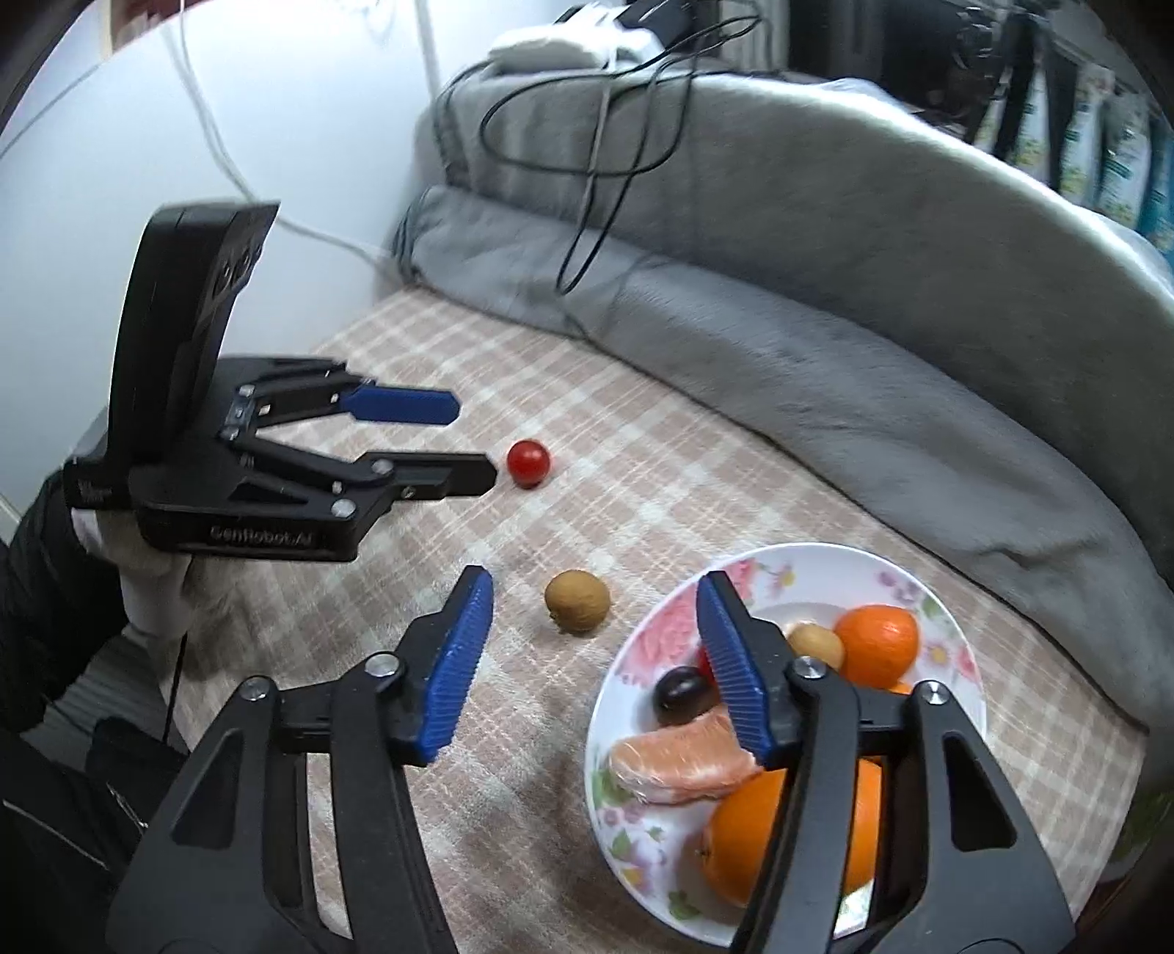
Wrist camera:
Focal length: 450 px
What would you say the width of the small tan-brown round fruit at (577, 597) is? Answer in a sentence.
For the small tan-brown round fruit at (577, 597), the width is 1.1 inches.
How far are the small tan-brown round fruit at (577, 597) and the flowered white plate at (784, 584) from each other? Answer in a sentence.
Going straight from the small tan-brown round fruit at (577, 597) to the flowered white plate at (784, 584) covers 3.7 inches.
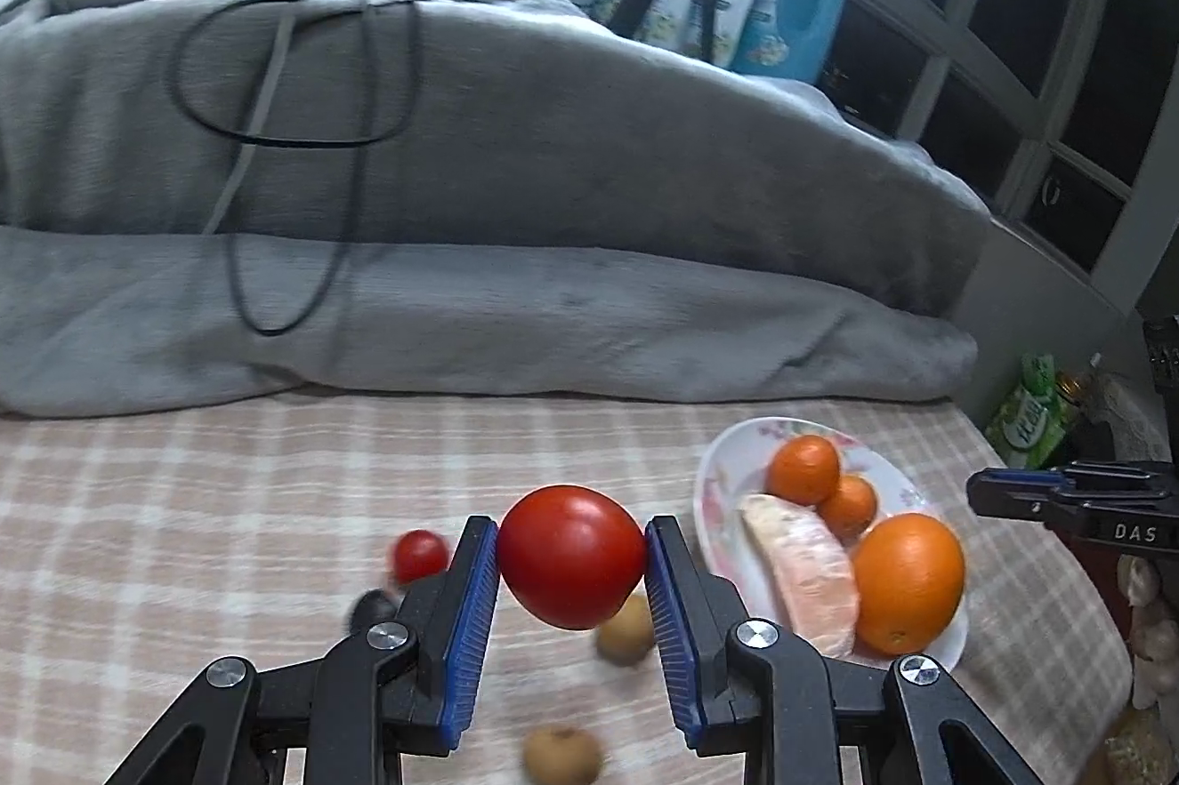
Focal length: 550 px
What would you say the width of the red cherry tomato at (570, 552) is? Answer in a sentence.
For the red cherry tomato at (570, 552), the width is 1.2 inches.
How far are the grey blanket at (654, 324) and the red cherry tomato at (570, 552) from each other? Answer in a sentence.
Going straight from the grey blanket at (654, 324) to the red cherry tomato at (570, 552) covers 9.7 inches.
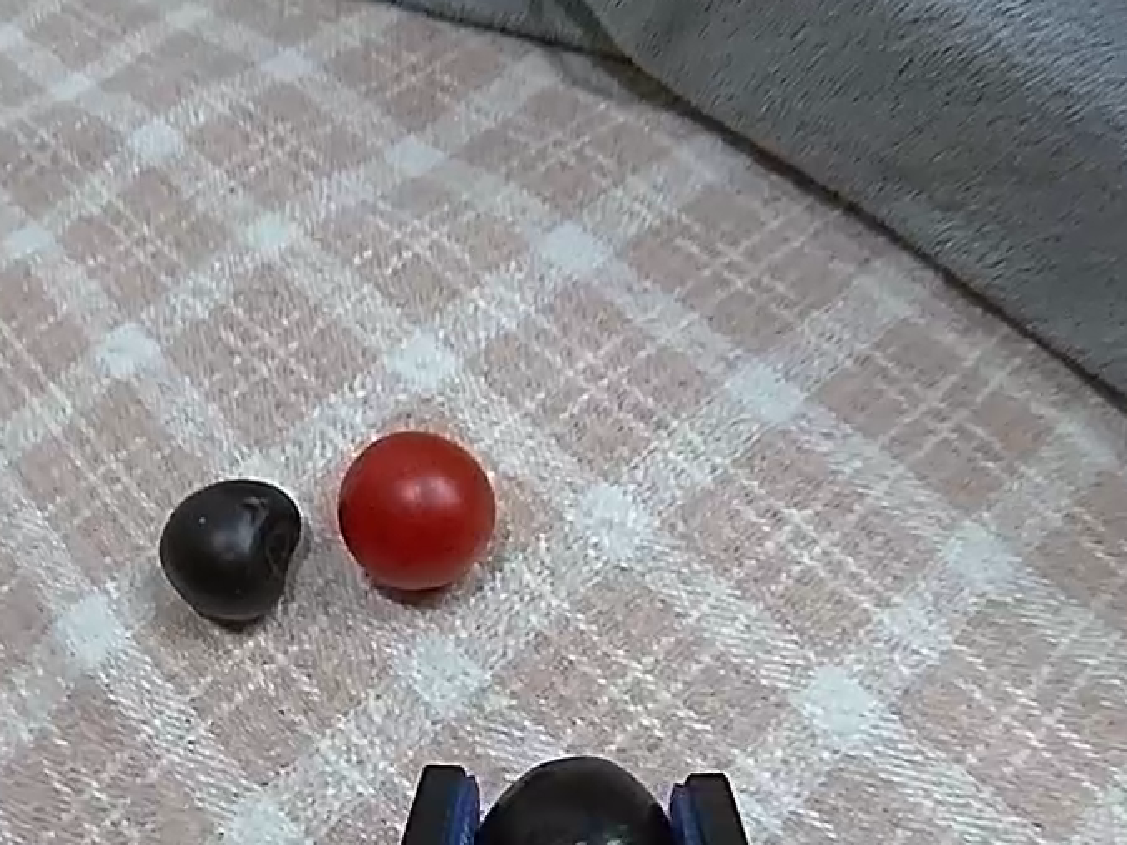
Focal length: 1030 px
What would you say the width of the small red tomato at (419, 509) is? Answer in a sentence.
For the small red tomato at (419, 509), the width is 1.0 inches.
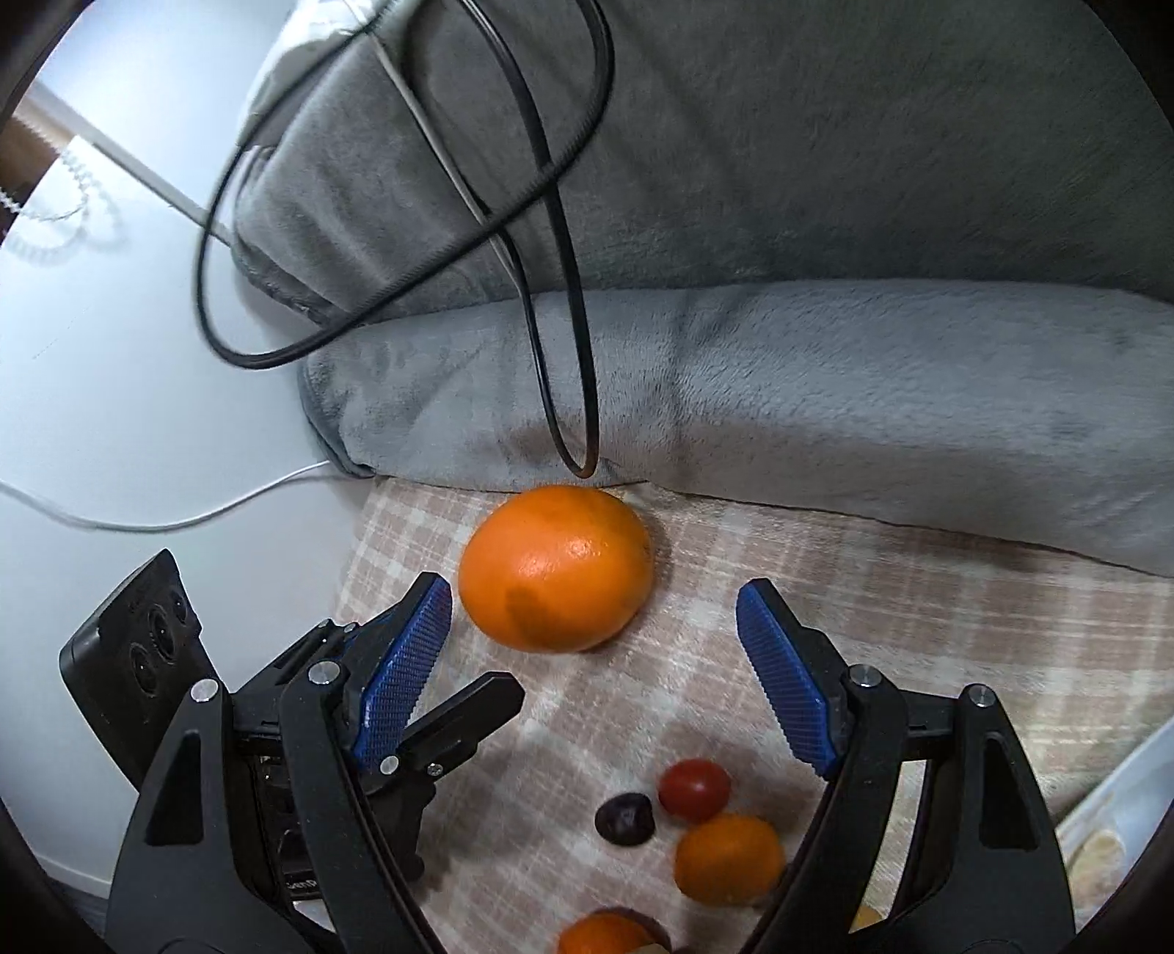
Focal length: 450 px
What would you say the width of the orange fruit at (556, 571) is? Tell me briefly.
For the orange fruit at (556, 571), the width is 2.9 inches.
